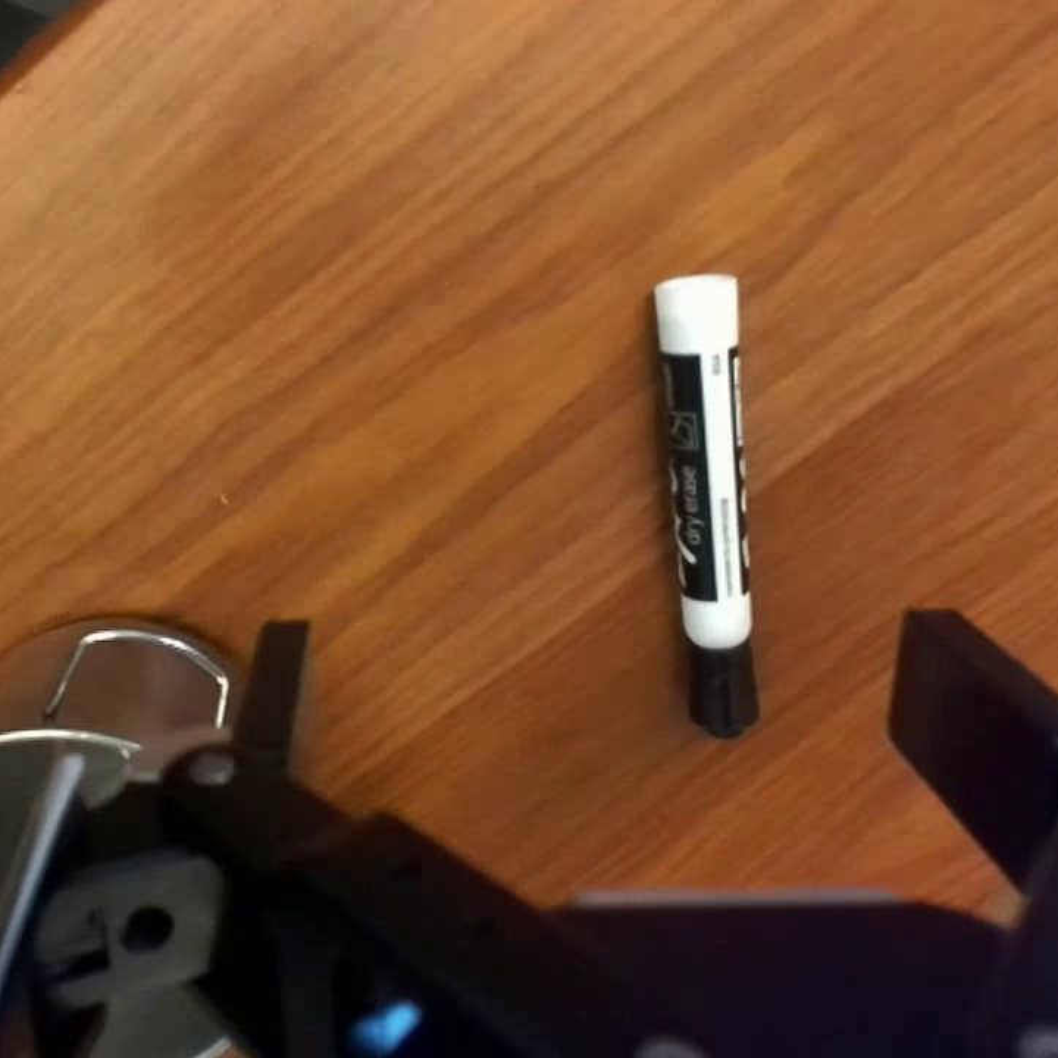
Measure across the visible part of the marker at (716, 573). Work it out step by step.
Physical size ~ 12.1 cm
Endpoints: (694, 277), (729, 737)
Apparent size = sqrt((729 - 694)**2 + (737 - 277)**2) = 461 px
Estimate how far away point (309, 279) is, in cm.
26.1
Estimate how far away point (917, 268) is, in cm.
26.6
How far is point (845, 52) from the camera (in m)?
0.250
